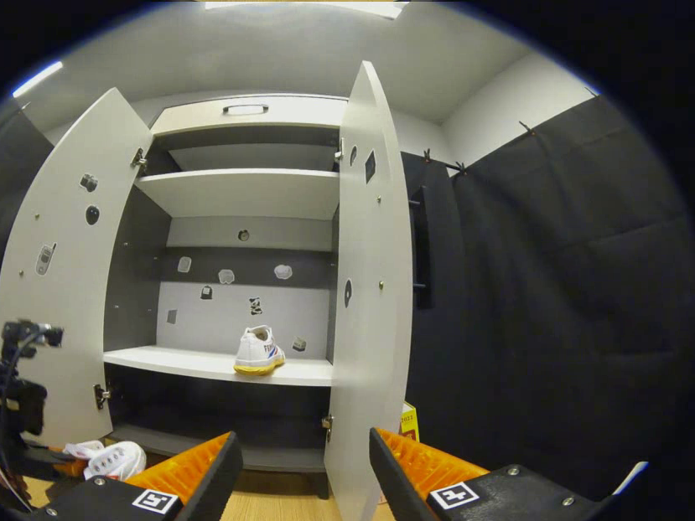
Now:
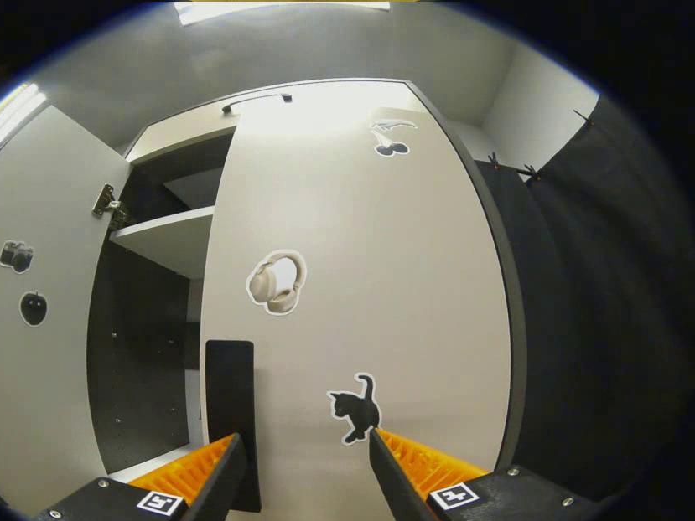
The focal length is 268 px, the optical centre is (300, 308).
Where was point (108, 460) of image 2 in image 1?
[106, 341]
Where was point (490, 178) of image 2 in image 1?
[415, 168]
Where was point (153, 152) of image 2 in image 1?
[169, 130]
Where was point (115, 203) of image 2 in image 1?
[142, 160]
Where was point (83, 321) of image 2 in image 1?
[114, 230]
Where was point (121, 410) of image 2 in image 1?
[120, 299]
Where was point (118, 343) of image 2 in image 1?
[127, 251]
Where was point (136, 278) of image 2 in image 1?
[143, 211]
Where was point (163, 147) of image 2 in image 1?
[176, 128]
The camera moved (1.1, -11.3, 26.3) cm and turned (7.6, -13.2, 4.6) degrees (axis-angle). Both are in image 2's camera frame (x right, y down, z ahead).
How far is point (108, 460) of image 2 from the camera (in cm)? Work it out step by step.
Match in image 1: (106, 341)
Lens distortion: too large to triangulate
Depth by eye ~ 28.1 cm
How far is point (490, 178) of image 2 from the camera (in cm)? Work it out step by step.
Match in image 1: (415, 168)
Lens distortion: too large to triangulate
Depth by eye ~ 68.6 cm
